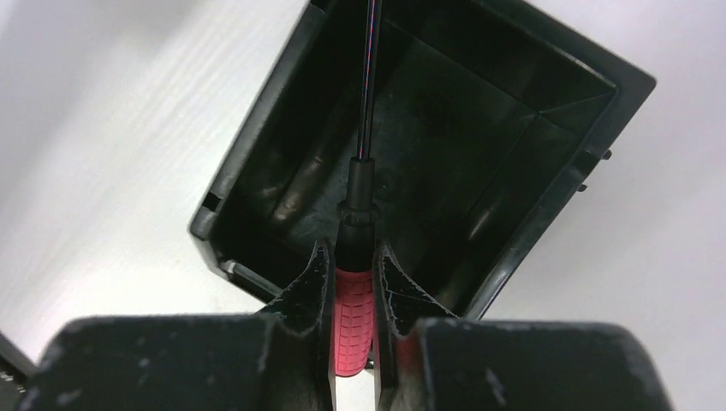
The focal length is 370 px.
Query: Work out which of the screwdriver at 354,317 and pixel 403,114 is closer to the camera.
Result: screwdriver at 354,317
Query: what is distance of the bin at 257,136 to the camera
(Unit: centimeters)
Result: 14.6
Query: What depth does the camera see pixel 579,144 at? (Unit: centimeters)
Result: 13.2
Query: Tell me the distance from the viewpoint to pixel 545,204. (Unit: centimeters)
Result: 13.3
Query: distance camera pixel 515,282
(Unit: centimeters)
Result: 22.0
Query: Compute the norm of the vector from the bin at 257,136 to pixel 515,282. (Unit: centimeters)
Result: 16.9
